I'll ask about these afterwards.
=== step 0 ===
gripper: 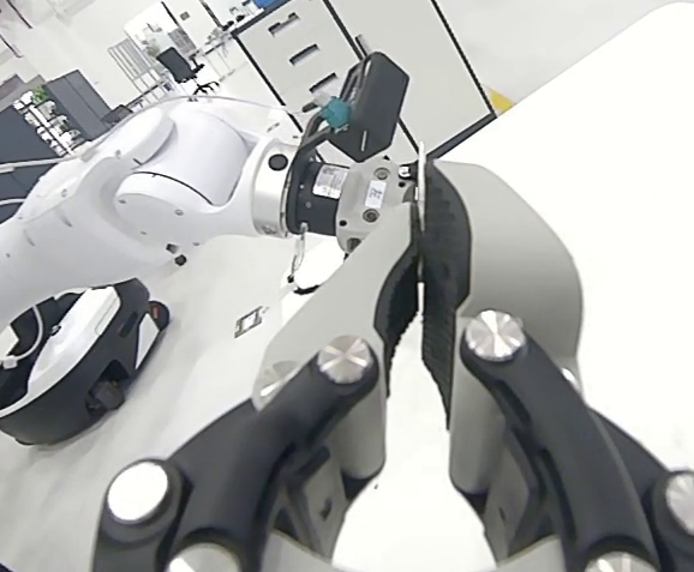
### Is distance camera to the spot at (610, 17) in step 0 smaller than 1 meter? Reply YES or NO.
NO

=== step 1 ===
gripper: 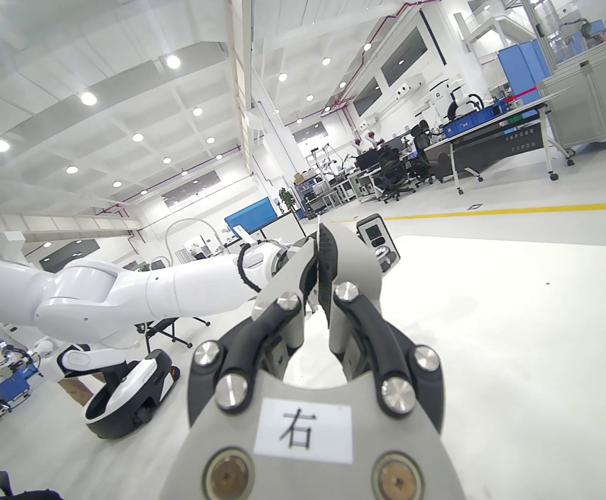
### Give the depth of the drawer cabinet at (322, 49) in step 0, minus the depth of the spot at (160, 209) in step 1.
-4.41 meters

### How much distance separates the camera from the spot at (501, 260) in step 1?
0.38 meters

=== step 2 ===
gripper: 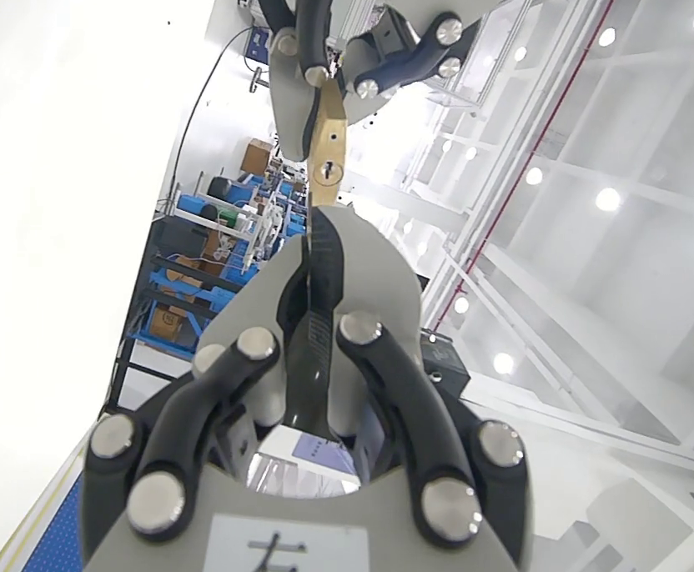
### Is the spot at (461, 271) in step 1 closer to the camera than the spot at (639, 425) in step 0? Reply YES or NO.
NO

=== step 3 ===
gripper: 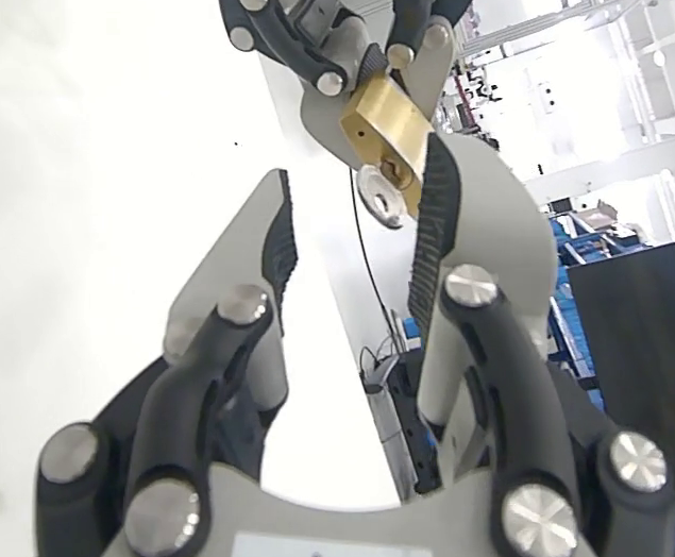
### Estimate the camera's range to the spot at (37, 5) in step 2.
0.16 meters

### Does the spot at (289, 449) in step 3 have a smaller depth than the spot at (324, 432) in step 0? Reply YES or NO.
NO

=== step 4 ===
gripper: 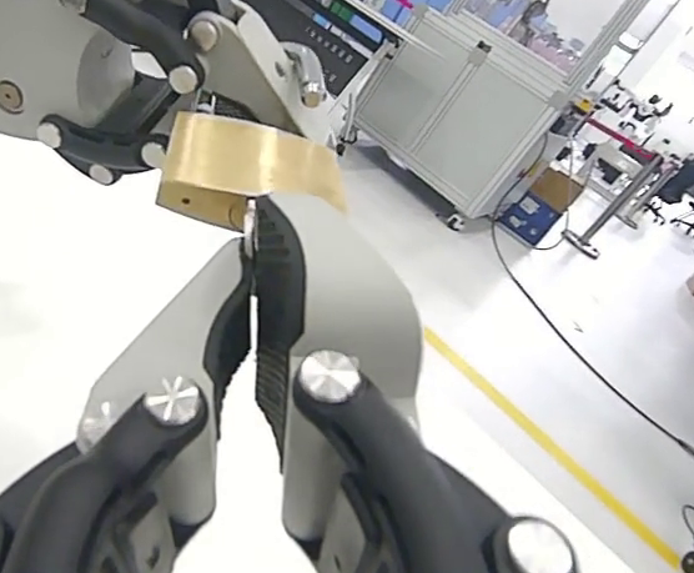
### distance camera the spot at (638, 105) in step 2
4.79 meters

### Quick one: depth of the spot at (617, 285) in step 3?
2.04 meters

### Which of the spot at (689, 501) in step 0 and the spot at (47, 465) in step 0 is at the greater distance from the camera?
The spot at (47, 465) in step 0

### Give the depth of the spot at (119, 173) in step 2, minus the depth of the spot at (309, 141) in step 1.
-6.66 meters

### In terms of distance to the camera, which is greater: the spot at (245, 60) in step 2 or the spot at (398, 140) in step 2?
The spot at (398, 140) in step 2

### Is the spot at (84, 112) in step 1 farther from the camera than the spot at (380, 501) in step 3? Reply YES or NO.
YES

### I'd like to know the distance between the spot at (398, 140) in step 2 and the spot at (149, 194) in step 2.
6.82 meters

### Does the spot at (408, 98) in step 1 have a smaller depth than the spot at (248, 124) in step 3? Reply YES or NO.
NO

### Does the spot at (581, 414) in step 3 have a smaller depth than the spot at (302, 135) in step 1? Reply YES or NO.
YES

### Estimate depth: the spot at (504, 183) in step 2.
6.26 meters

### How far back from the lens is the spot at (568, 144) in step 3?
6.45 meters

